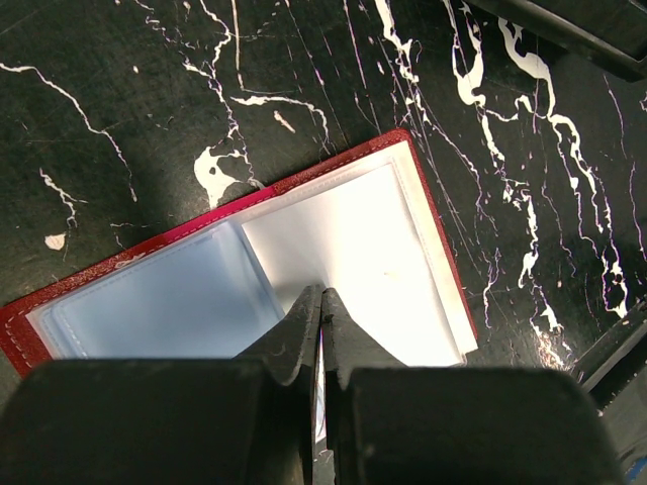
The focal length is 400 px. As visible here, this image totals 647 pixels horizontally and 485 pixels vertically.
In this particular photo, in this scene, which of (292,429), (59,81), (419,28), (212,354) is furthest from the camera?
(419,28)

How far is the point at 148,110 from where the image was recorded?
13.7cm

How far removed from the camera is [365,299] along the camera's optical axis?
0.18 meters

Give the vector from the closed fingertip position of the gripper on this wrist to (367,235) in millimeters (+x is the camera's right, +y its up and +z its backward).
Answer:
(21, 24, -26)

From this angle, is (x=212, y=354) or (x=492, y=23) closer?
(x=212, y=354)

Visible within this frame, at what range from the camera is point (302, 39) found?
157mm

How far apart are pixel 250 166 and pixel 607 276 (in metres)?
0.23

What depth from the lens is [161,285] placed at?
142 mm

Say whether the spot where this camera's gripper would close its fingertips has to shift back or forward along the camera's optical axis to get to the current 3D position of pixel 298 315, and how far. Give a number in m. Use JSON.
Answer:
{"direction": "back", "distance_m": 0.039}

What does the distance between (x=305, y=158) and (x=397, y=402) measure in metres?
0.14

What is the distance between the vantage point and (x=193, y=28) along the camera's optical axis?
14.0cm

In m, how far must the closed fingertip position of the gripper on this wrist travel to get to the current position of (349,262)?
0.03

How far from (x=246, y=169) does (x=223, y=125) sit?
0.02 metres

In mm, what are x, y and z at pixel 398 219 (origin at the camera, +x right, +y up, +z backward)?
(34, 12, -181)

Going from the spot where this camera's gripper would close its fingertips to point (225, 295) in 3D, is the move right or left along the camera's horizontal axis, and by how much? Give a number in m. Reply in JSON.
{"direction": "left", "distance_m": 0.036}

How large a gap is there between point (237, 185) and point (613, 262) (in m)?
0.24

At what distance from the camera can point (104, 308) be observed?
13.5 centimetres

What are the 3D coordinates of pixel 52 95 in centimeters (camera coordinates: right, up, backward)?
(-8.8, 4.8, -12.5)

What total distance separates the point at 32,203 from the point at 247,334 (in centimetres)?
8.6

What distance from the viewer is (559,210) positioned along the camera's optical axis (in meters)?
0.22

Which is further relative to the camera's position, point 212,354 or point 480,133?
point 480,133

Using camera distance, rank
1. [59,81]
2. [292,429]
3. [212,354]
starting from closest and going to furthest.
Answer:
[292,429] < [59,81] < [212,354]

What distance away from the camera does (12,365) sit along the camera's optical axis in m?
0.13

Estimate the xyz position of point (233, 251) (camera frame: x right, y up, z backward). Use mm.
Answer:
(-35, -2, -150)

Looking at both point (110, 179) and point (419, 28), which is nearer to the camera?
point (110, 179)

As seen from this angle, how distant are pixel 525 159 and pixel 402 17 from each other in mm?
98

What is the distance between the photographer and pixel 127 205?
0.14 metres
